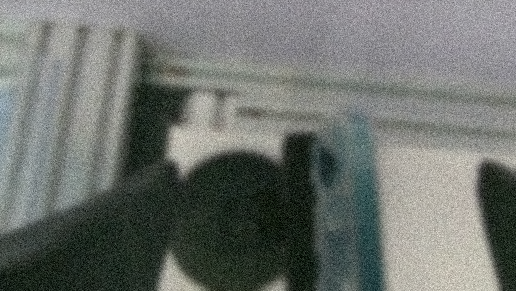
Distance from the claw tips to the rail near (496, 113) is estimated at 37.2 centimetres.
